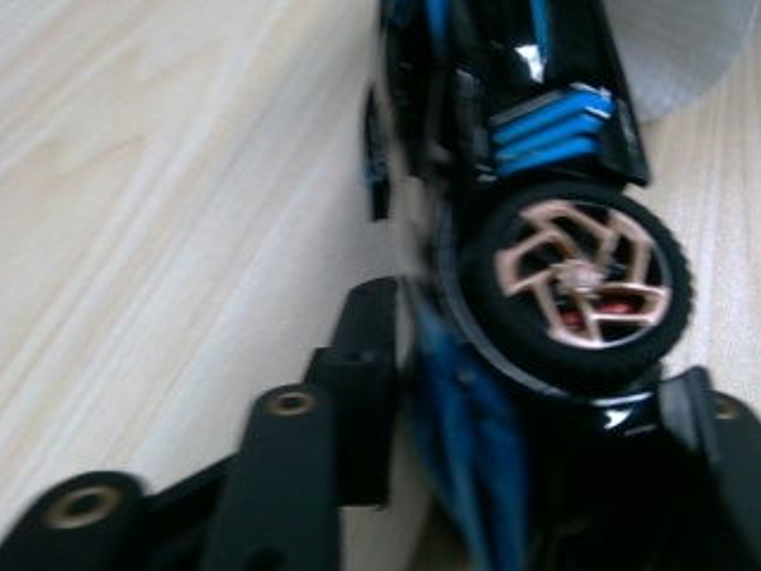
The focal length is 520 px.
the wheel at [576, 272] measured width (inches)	1.1
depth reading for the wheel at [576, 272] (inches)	2.6
